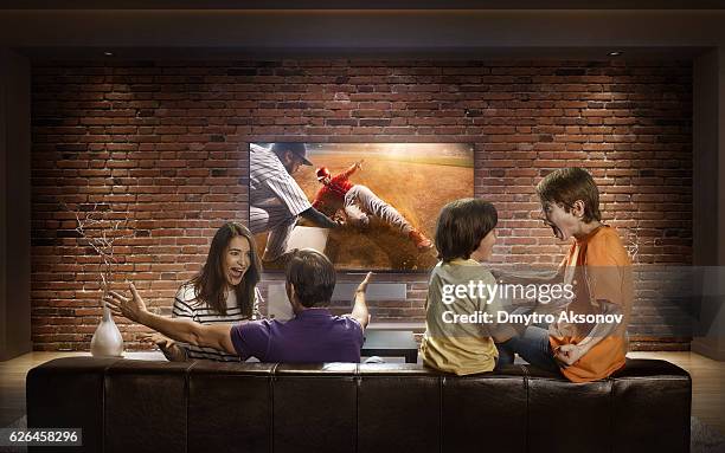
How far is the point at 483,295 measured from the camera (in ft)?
5.74

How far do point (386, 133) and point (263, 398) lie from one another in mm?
4039

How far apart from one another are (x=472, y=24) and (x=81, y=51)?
2.71 meters

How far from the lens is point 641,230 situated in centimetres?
557

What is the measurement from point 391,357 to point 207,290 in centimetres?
163

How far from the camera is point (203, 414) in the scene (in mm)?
1715

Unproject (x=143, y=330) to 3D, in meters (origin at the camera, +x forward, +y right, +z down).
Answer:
(5.59, -1.66, 0.79)

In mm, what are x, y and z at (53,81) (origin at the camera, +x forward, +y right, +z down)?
(5598, -2349, -1109)

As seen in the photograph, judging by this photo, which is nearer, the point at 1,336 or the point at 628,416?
the point at 628,416

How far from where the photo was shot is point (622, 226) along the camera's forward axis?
18.3 ft

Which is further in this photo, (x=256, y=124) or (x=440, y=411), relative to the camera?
(x=256, y=124)

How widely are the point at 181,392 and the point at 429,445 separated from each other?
0.59m

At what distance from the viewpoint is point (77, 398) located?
1717mm

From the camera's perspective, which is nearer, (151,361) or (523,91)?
(151,361)

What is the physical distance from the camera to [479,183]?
5.55 m

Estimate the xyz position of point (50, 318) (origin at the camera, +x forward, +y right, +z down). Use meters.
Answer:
(5.57, -2.37, 0.70)

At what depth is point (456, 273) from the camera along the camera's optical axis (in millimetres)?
1782

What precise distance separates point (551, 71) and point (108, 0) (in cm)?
319

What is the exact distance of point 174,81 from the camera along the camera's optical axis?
5.59 meters

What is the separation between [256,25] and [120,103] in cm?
135

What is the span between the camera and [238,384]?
5.63 ft
